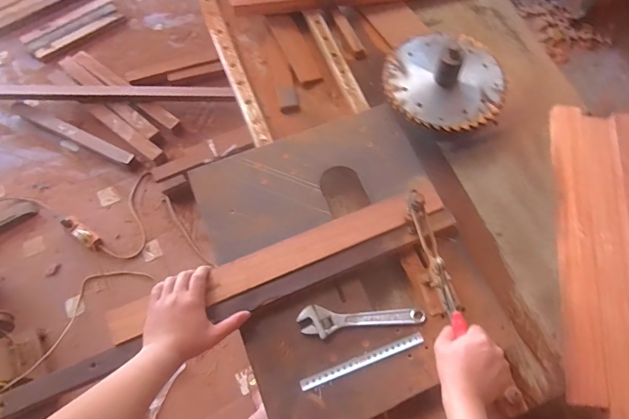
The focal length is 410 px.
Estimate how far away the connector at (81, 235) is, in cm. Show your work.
Opposite edges: (60, 218), (100, 247)
Actual size parallel to the image plane ~ 18.8 cm
Size in pixels = sqrt((100 - 60)**2 + (247 - 218)**2) = 49 px
Depth = focal length * actual size / size in pixels = 410 * 18.8 / 49 = 157.3 cm
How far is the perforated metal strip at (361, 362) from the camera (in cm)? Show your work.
Opposite edges: (300, 388), (423, 336)
Actual size parallel to the image plane ~ 20.5 cm
Size in pixels = sqrt((423 - 300)**2 + (388 - 336)**2) = 134 px
Depth = focal length * actual size / size in pixels = 410 * 20.5 / 134 = 62.7 cm
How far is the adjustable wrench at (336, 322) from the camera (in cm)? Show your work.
Opposite edges: (296, 318), (424, 322)
Actual size parallel to the image plane ~ 20.2 cm
Size in pixels = sqrt((424 - 296)**2 + (322 - 318)**2) = 128 px
Depth = focal length * actual size / size in pixels = 410 * 20.2 / 128 = 64.7 cm
